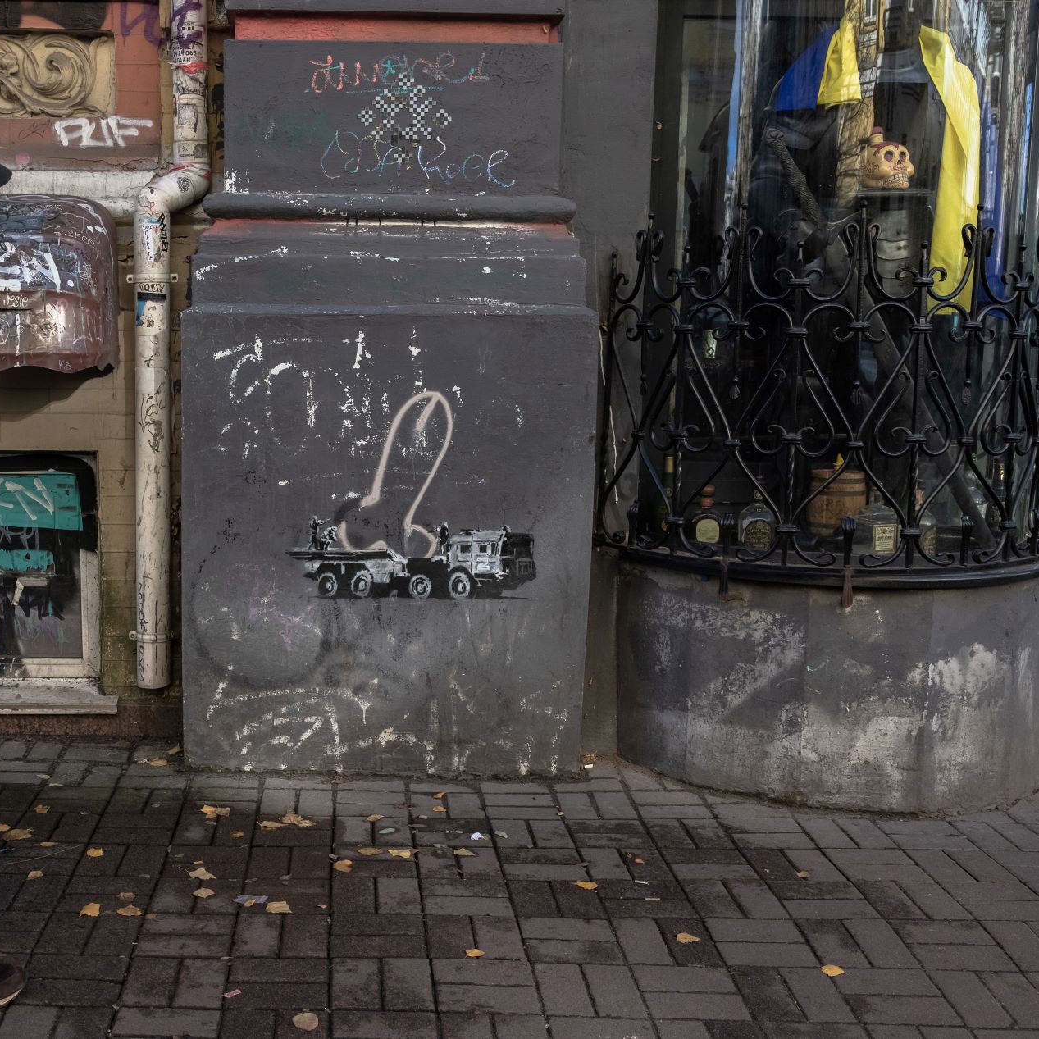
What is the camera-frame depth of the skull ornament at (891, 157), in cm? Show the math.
Edges: (881, 127), (881, 188)
True size parallel to the image plane ≈ 22.9 cm
Size in the image = 188 - 127 = 61 px
Focal length ≈ 1320 px
Depth = focal length × true size / size in the image = 1320 × 22.9 / 61 = 495.5 cm
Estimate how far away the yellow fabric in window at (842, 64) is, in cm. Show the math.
Edges: (847, 10), (853, 101)
True size parallel to the image plane ≈ 34.2 cm
Size in the image = √((853 - 847)² + (101 - 10)²) = 91 px
Depth = focal length × true size / size in the image = 1320 × 34.2 / 91 = 496.1 cm
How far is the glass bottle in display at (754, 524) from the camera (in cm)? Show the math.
Edges: (756, 491), (754, 551)
True size parallel to the image plane ≈ 22.3 cm
Size in the image = √((756 - 754)² + (551 - 491)²) = 60 px
Depth = focal length × true size / size in the image = 1320 × 22.3 / 60 = 490.6 cm
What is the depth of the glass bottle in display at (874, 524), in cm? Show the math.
Edges: (878, 498), (878, 559)
True size parallel to the image plane ≈ 22.4 cm
Size in the image = 559 - 498 = 61 px
Depth = focal length × true size / size in the image = 1320 × 22.4 / 61 = 484.7 cm
